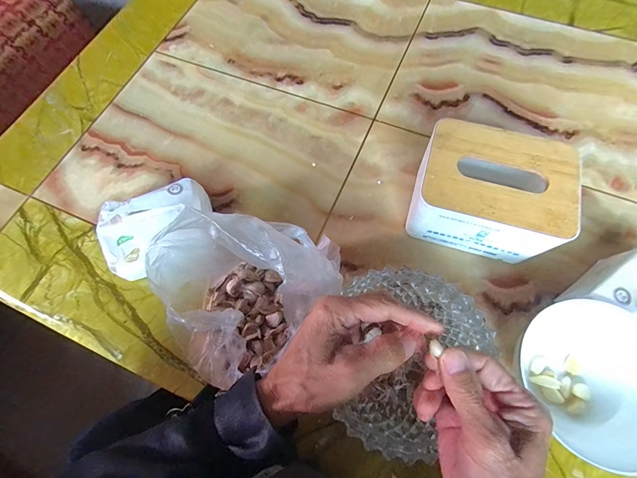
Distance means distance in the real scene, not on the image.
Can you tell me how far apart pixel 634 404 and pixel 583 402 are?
39 millimetres

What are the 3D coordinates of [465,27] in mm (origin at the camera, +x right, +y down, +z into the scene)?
(258, -371, 553)

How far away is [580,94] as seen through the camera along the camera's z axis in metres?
0.490

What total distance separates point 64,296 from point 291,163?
0.342 metres

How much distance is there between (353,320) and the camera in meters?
0.245

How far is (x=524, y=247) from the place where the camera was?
1.162ft

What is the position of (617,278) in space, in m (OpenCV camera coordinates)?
(0.303, 0.040, 0.319)

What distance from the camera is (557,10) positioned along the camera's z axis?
1.840ft

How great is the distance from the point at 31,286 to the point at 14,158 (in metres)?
0.214

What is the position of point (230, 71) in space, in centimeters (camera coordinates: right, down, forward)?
(-15.0, -28.5, 53.5)

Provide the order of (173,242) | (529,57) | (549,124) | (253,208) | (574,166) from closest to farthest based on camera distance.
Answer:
(173,242) → (574,166) → (253,208) → (549,124) → (529,57)

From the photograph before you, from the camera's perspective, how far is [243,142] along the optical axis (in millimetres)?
470

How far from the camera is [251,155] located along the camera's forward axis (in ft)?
1.517

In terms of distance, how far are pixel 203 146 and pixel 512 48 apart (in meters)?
0.536

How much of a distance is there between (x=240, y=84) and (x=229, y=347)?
417 mm

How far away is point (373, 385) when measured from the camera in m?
0.336

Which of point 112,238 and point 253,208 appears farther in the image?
point 253,208

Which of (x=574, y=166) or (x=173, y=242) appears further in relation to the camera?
(x=574, y=166)

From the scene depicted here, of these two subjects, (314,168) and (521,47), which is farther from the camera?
(521,47)

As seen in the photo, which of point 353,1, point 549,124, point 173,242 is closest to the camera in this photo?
point 173,242

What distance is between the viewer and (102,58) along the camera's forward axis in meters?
0.552

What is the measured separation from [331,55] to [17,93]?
762mm

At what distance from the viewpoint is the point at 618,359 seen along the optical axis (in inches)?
12.71
